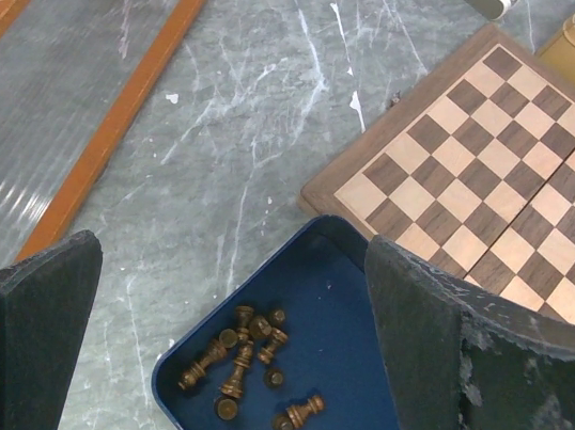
Which way is the chessboard at pixel (563,260) from the gripper, left or right? The answer is right.
Camera-to-chessboard at pixel (563,260) range in meters? About 0.386 m.
how far forward along the gripper's axis is the board at pixel (441,173) relative to the finger tips
[meters] Roughly 0.187 m.
How far is the board at pixel (441,173) displaced sideways from the gripper fingers in meters? 0.174 m to the right, roughly.
